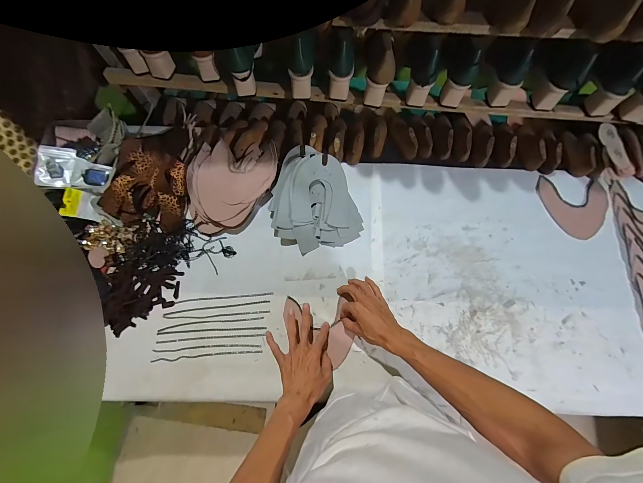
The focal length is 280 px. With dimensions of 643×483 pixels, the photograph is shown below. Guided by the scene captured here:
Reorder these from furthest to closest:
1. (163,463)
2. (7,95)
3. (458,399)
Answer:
(163,463), (7,95), (458,399)

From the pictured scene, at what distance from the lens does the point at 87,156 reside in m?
0.70

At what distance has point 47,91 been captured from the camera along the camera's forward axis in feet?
2.49

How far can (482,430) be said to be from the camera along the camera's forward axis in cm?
37.1

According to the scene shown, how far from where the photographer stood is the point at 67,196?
0.64 m

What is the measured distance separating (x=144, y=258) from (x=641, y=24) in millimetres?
1064

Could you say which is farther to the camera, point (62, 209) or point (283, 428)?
point (62, 209)

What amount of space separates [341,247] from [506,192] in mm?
458

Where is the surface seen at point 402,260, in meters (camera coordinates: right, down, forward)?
(0.197, 0.046, 0.677)

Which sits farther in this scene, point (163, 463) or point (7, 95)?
point (163, 463)

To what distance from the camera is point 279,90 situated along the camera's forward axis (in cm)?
69.8

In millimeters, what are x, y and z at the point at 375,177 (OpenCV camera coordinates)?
(144, -170, 739)

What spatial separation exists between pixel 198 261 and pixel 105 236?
8.73 inches

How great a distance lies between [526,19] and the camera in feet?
1.51

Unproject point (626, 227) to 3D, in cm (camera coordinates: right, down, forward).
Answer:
(75.9, -3.4, 69.1)

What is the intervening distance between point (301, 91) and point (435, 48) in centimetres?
29.9

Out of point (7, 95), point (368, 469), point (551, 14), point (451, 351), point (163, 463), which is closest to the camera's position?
point (368, 469)

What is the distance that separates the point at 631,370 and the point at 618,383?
4.6cm

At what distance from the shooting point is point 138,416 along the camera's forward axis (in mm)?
1265

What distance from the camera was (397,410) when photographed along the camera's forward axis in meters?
0.41

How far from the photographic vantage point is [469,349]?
61.2 cm

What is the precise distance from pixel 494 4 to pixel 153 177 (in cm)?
76.6

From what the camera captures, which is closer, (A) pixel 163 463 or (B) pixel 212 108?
(B) pixel 212 108
